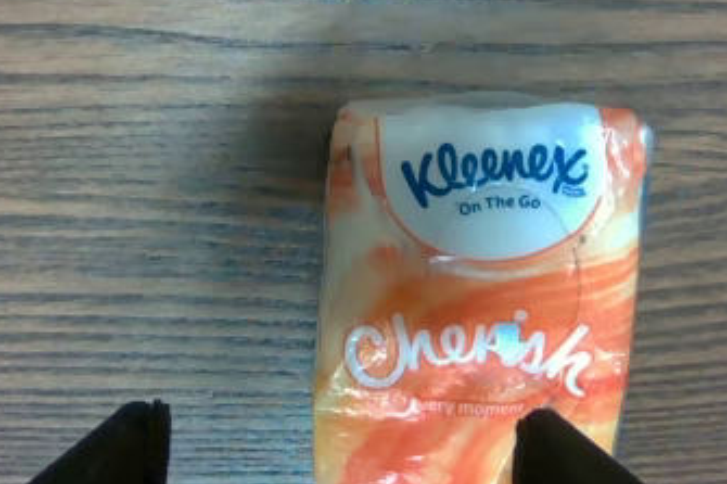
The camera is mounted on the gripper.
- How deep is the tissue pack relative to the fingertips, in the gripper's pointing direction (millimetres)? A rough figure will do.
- Approximately 26mm.
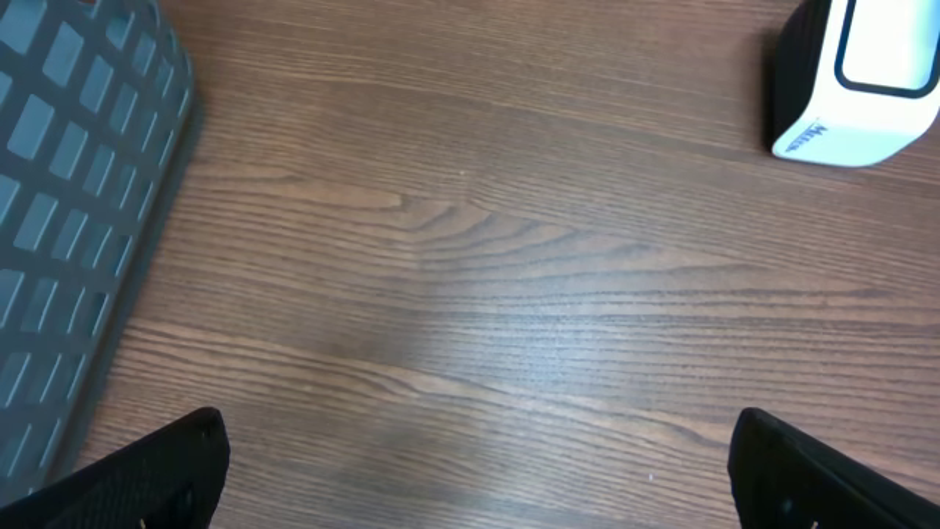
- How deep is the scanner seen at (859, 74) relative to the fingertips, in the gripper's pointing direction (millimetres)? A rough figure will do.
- Approximately 276mm.
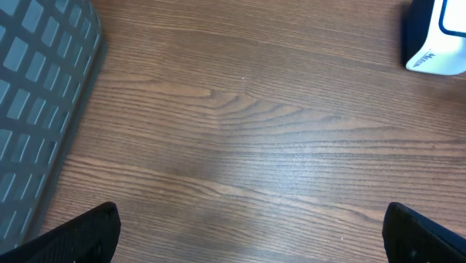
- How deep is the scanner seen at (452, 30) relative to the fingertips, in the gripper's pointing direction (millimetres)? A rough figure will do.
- Approximately 274mm.
